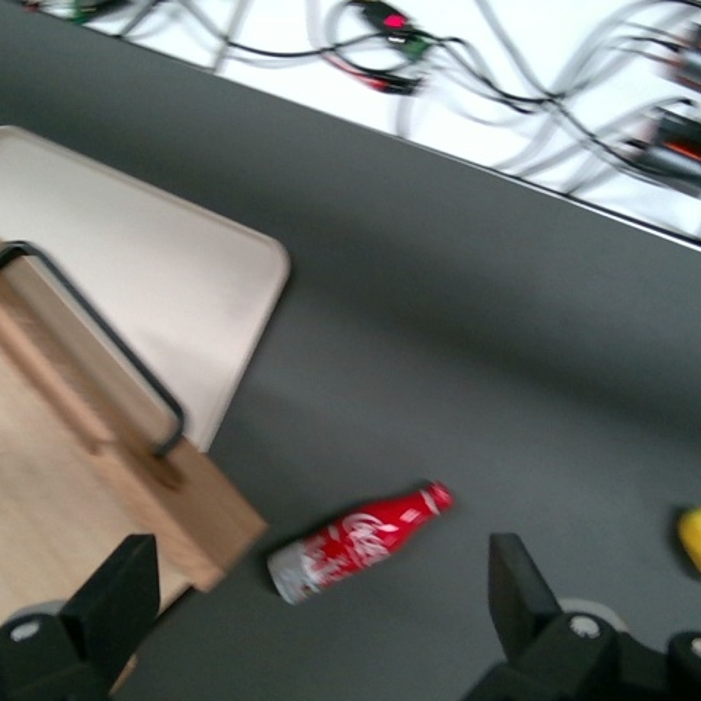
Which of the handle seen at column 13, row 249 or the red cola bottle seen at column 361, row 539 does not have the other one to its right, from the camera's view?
the red cola bottle
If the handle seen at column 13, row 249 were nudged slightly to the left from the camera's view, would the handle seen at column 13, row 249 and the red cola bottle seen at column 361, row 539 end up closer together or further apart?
further apart
